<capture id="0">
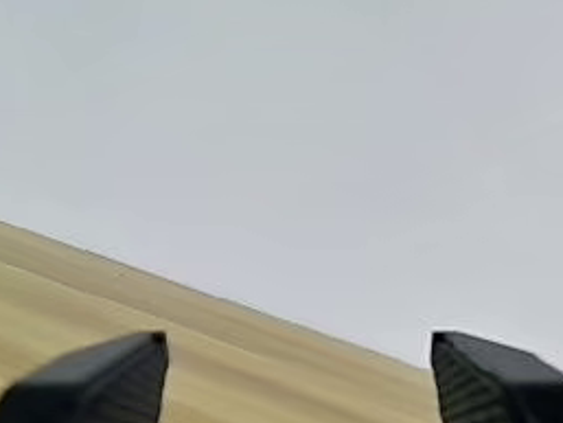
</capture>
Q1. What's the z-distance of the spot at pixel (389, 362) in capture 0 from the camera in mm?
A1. approx. 632 mm

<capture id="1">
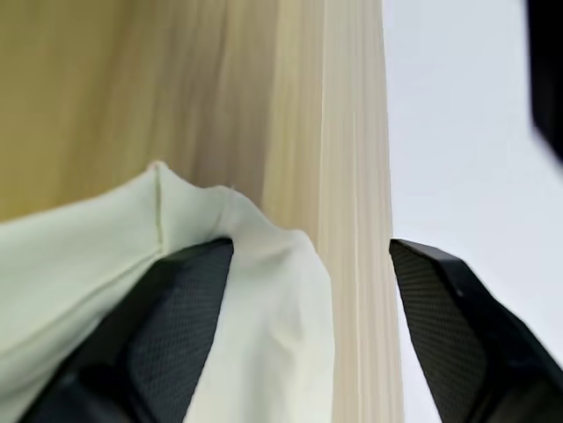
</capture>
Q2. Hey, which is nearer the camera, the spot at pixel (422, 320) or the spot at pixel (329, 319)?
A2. the spot at pixel (422, 320)

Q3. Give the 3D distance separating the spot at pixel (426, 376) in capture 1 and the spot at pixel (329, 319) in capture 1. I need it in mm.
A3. approx. 75 mm

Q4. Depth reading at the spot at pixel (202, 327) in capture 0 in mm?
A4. approx. 583 mm

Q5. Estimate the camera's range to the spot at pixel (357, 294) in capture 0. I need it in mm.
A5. approx. 637 mm

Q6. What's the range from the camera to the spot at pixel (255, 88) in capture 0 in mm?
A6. approx. 619 mm

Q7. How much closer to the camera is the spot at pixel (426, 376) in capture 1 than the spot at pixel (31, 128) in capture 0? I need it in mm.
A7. 592 mm

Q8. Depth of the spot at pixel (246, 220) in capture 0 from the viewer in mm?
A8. approx. 641 mm

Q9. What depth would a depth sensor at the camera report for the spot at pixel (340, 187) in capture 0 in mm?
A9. approx. 621 mm

